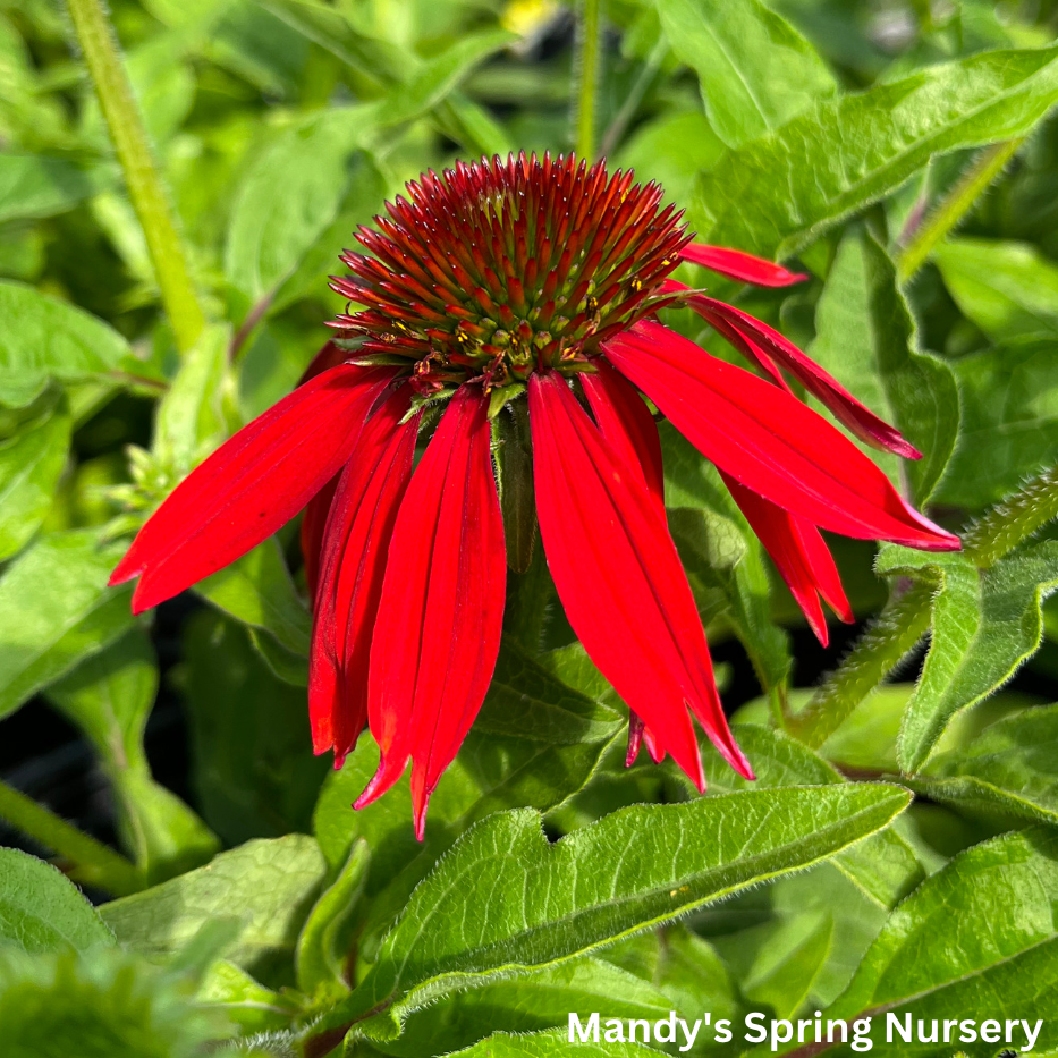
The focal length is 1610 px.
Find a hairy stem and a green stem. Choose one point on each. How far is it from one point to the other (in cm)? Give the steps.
Hairy stem: pixel (864, 666), depth ≈ 17.8 cm
Green stem: pixel (955, 205), depth ≈ 21.4 cm
Gap in the image plane ≈ 6.1 cm
Depth gap = 21.4 − 17.8 = 3.6 cm
Total distance = √(gap in the image plane² + depth gap²) = √(6.1² + 3.6²) = 7.1 cm
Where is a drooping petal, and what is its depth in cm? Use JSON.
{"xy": [438, 607], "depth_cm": 14.4}
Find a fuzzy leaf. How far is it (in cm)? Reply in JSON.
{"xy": [595, 883], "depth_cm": 14.9}
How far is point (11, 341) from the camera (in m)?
0.202
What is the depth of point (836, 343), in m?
0.184
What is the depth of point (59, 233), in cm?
29.3
